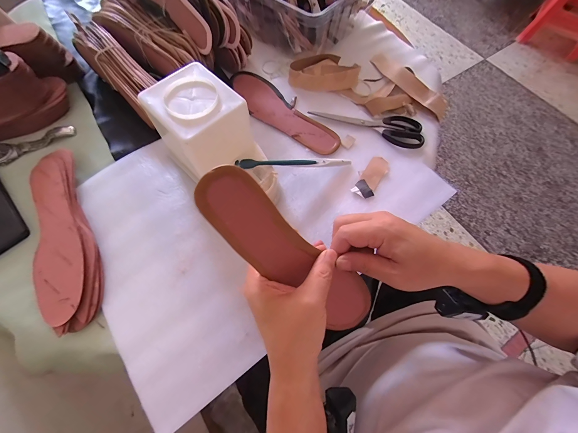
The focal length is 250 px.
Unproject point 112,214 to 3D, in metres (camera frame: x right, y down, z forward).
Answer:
(-0.263, -0.003, 0.379)

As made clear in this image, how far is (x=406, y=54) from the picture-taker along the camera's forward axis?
0.542 m

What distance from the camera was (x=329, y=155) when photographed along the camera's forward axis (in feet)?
1.375

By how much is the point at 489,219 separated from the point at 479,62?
3.358 ft

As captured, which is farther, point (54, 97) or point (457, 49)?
point (457, 49)

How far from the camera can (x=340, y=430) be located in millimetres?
286

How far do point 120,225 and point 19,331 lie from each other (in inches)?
7.33

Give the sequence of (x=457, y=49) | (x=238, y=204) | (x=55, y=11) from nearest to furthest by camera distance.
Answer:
(x=238, y=204), (x=55, y=11), (x=457, y=49)

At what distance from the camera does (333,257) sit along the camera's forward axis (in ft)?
0.865

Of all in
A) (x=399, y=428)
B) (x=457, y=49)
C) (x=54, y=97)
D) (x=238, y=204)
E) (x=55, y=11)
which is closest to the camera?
(x=238, y=204)

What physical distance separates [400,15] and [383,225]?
6.695 ft

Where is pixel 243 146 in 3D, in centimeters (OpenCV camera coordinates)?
(-6.3, -9.7, 35.6)

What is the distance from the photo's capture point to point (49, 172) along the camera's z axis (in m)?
0.386

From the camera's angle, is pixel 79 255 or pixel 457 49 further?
pixel 457 49

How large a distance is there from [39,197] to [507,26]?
2.462 m

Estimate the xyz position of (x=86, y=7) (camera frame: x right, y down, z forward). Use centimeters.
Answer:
(-47.5, -49.1, 59.7)

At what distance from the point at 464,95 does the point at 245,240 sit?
5.619ft

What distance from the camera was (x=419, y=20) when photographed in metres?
1.639

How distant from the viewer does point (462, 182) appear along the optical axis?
121.3 cm

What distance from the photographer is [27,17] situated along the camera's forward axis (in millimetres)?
554

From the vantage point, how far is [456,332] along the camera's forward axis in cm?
42.5

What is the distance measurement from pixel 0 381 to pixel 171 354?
11.33 inches

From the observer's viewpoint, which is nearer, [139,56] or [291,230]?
[291,230]
